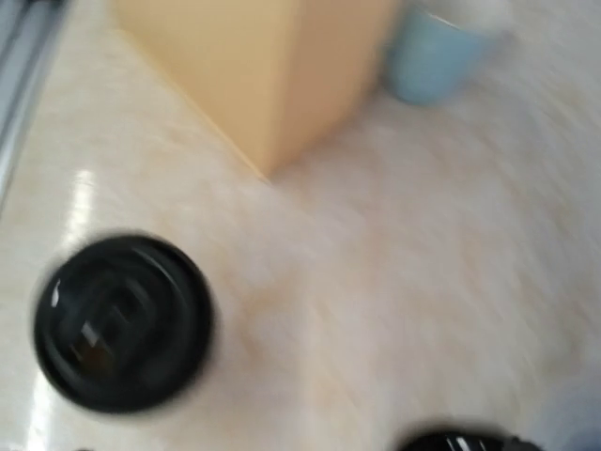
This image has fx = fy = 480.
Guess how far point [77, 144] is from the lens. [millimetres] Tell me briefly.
Close to 365 millimeters.
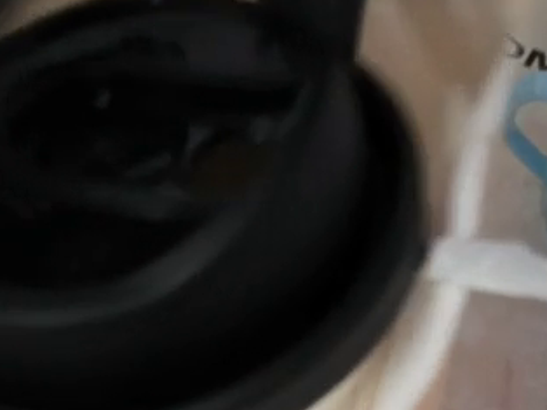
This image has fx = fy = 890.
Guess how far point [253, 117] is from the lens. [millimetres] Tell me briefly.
Close to 128 millimeters.
